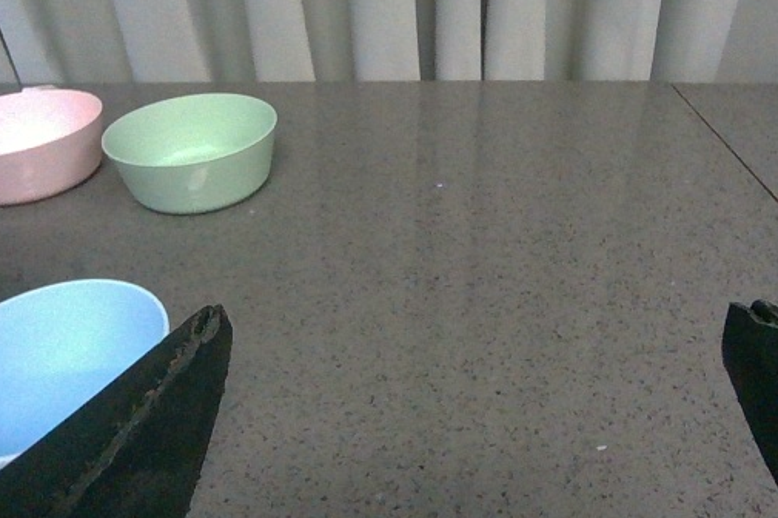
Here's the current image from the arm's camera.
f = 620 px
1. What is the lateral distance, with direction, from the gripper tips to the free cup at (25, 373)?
left: 6.0 inches
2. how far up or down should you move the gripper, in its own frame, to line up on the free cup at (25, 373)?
down: 4.2 inches
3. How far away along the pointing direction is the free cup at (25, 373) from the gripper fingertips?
~3.3 inches
